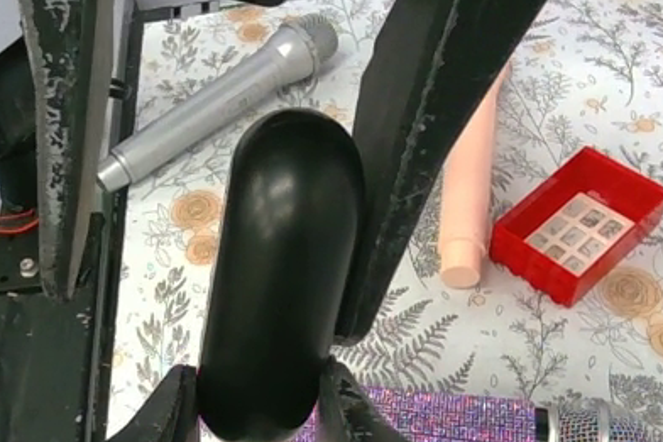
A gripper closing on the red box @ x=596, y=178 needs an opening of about 73mm.
